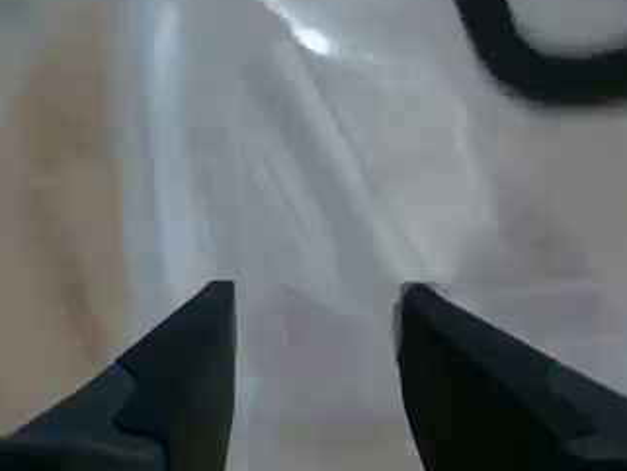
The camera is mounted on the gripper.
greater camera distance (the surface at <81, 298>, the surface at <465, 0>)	The surface at <81, 298>.
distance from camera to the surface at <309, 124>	29 cm.
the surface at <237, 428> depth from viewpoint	28 cm.
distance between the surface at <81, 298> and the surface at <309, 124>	15 cm.
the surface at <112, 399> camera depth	7 cm.
